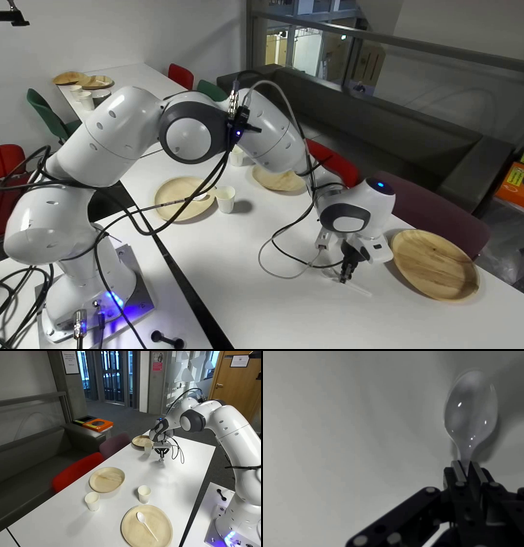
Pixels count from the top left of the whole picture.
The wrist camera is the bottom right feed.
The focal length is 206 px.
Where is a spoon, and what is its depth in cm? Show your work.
Position in the image: (471, 409)
Edge pixels: (444, 419), (498, 417)
Size in the image = √((498 − 444)² + (419 − 417)²) = 54 px
Actual size ≈ 4.0 cm
Distance from the camera = focal length × actual size / size in the image = 206 × 4.0 / 54 = 15.3 cm
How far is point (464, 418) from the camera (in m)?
0.161
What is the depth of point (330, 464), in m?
0.191
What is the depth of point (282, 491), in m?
0.211
